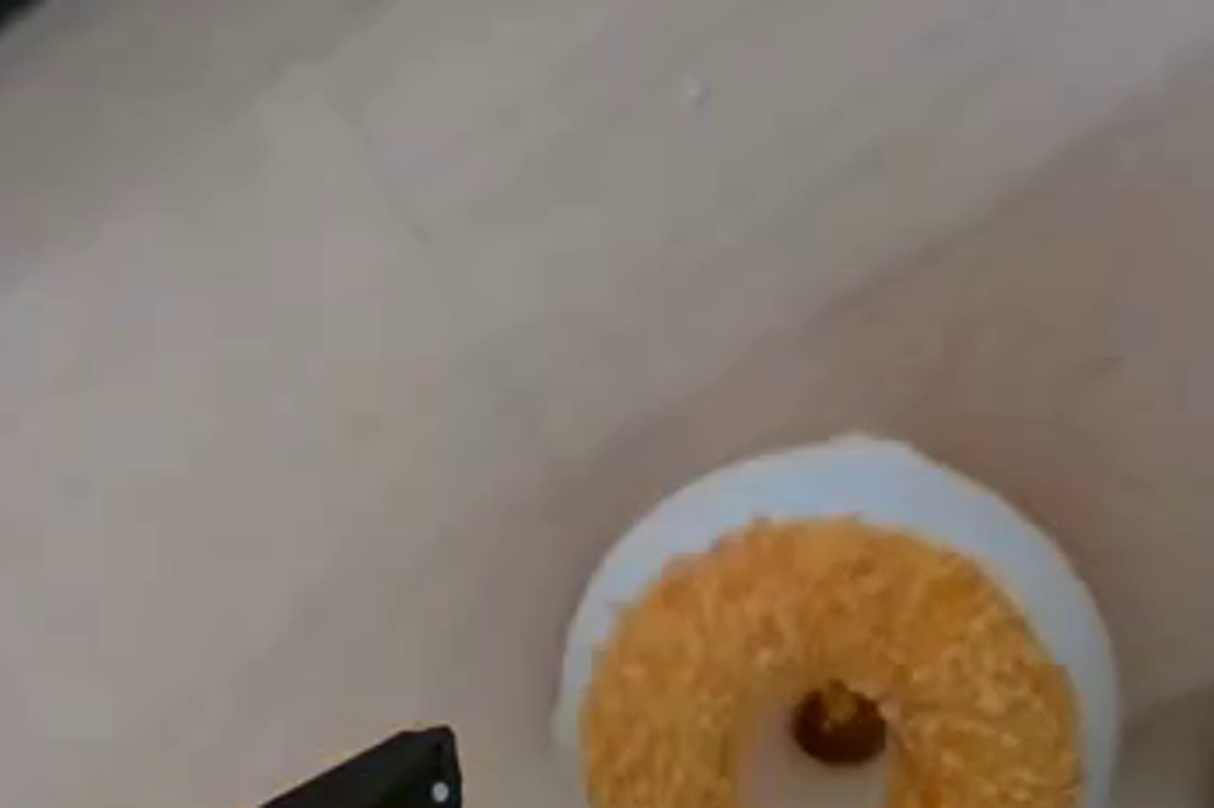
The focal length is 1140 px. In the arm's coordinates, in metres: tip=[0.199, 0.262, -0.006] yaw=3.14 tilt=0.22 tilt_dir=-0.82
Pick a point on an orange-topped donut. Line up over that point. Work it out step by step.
Orange-topped donut: pixel (830, 750)
Going straight down, the gripper lands at: (831, 747)
Gap right in the picture ≈ 0.001 m
Gap up in the picture ≈ 0.006 m
Picture right, in the arm's axes = (cos(yaw), sin(yaw)) = (cos(3.14), sin(3.14)) = (-1.000, 0.002)
Picture up, in the arm's axes = (-sin(yaw), cos(yaw)) = (-0.002, -1.000)
Move = gap right × picture right + gap up × picture up = 0.001 × (-1.000, 0.002) + 0.006 × (-0.002, -1.000) = (-0.001, -0.006) m
Goal = tip + move = (0.199, 0.262) + (-0.001, -0.006) = (0.198, 0.256) m
Length of the move = √((-0.001)² + (-0.006)²) = 0.006 m
Already lined up (within 0.02 m)? 0.006 < 0.02, so yes
